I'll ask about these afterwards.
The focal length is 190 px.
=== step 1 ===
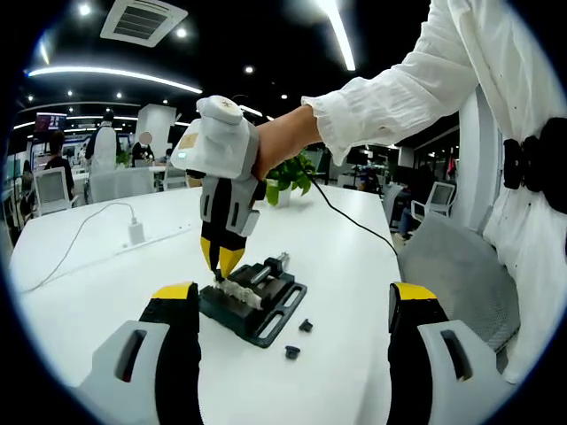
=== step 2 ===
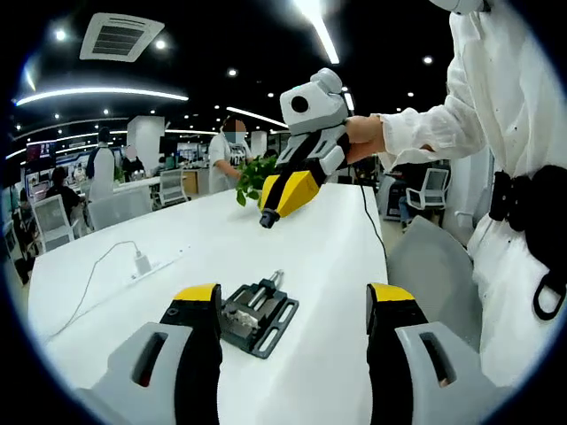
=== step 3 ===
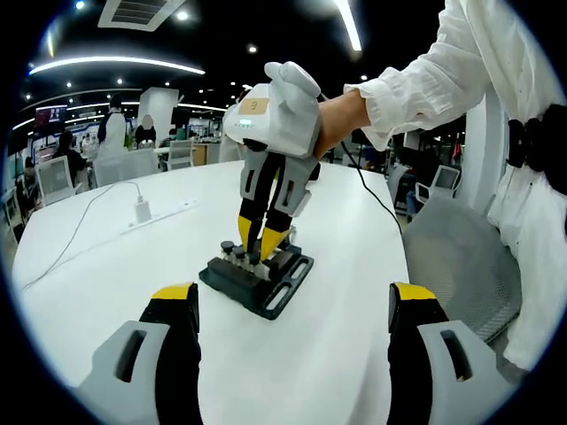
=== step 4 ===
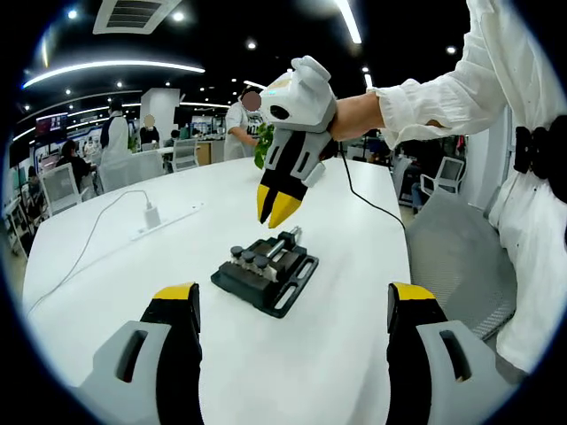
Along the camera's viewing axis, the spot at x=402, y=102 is 19 centimetres out.
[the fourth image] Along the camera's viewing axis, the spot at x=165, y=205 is 54 centimetres out.
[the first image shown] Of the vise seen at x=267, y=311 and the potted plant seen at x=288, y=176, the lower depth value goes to the vise.
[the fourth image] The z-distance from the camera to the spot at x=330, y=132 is 21 centimetres.
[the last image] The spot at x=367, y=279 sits 30 centimetres from the camera.
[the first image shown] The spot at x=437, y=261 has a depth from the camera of 28 centimetres.
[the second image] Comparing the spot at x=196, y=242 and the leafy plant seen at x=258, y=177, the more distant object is the leafy plant seen at x=258, y=177.
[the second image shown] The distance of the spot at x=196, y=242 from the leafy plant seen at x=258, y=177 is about 39 centimetres.
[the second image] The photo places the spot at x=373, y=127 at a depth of 24 centimetres.
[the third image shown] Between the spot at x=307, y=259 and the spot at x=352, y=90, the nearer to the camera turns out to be the spot at x=352, y=90.
